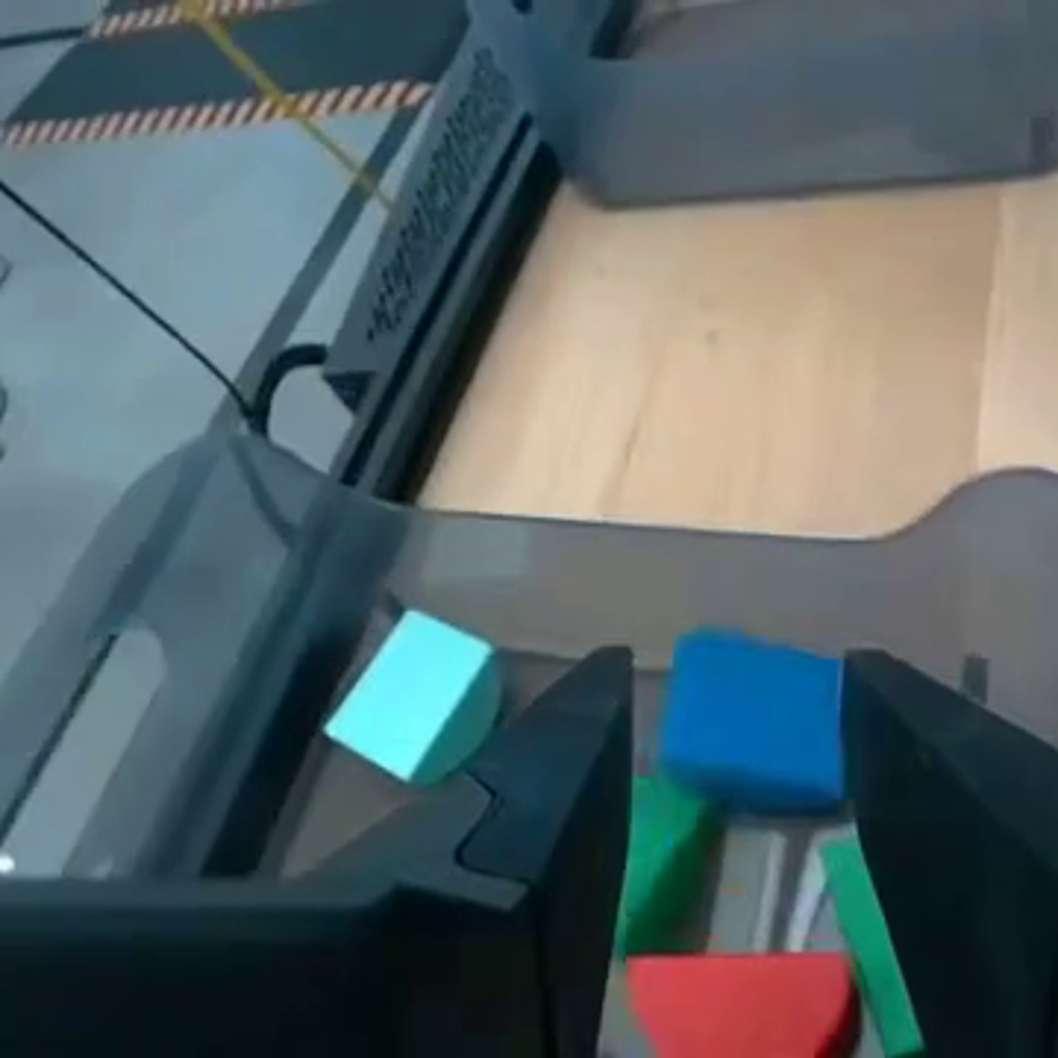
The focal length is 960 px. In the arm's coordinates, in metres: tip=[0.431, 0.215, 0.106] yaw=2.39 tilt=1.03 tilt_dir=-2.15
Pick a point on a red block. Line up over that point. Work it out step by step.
Red block: pixel (724, 1003)
Where the gripper would land: (843, 917)
Offset right in the image ~ -0.021 m
Offset up in the image ~ -0.016 m
Image right, in the arm's axes = (cos(yaw), sin(yaw)) = (cos(2.39), sin(2.39)) = (-0.731, 0.683)
Image up, in the arm's axes = (-sin(yaw), cos(yaw)) = (-0.683, -0.731)
Move = offset right * image right + offset up * image up = -0.021 * (-0.731, 0.683) + (-0.016) * (-0.683, -0.731) = (0.026, -0.003) m
New position = tip + move = (0.431, 0.215) + (0.026, -0.003) = (0.457, 0.212) m
Distance to move = sqrt(0.026**2 + (-0.003)**2) = 0.026 m
Lined up before moving (within 0.02 m)? 0.026 >= 0.02, so no
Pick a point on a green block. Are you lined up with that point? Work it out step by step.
Green block: pixel (671, 821)
Where the gripper would land: (843, 917)
Offset right in the image ~ -0.033 m
Offset up in the image ~ 0.022 m
Image right, in the arm's axes = (cos(yaw), sin(yaw)) = (cos(2.39), sin(2.39)) = (-0.731, 0.683)
Image up, in the arm's axes = (-sin(yaw), cos(yaw)) = (-0.683, -0.731)
Move = offset right * image right + offset up * image up = -0.033 * (-0.731, 0.683) + 0.022 * (-0.683, -0.731) = (0.009, -0.039) m
New position = tip + move = (0.431, 0.215) + (0.009, -0.039) = (0.440, 0.176) m
Distance to move = sqrt(0.009**2 + (-0.039)**2) = 0.040 m
Lined up (within 0.02 m)? 0.040 >= 0.02, so no
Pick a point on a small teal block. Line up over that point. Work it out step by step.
Small teal block: pixel (418, 715)
Where the gripper would land: (843, 917)
Offset right in the image ~ -0.091 m
Offset up in the image ~ 0.050 m
Image right, in the arm's axes = (cos(yaw), sin(yaw)) = (cos(2.39), sin(2.39)) = (-0.731, 0.683)
Image up, in the arm's axes = (-sin(yaw), cos(yaw)) = (-0.683, -0.731)
Move = offset right * image right + offset up * image up = -0.091 * (-0.731, 0.683) + 0.050 * (-0.683, -0.731) = (0.032, -0.099) m
New position = tip + move = (0.431, 0.215) + (0.032, -0.099) = (0.463, 0.116) m
Distance to move = sqrt(0.032**2 + (-0.099)**2) = 0.104 m
Lined up before moving (within 0.02 m)? 0.104 >= 0.02, so no
